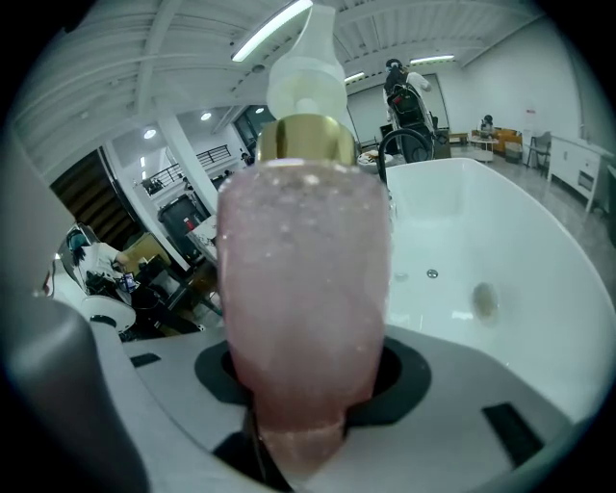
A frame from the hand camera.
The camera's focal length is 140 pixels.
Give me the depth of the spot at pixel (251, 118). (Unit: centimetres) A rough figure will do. About 591cm
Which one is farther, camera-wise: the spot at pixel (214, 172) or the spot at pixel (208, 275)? The spot at pixel (214, 172)
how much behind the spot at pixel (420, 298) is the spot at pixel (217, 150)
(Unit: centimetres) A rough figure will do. About 587cm
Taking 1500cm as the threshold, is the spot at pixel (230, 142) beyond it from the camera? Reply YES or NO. NO
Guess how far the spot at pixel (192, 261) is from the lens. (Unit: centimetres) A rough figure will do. About 188cm
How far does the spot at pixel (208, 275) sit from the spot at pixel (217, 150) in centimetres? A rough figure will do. About 847cm
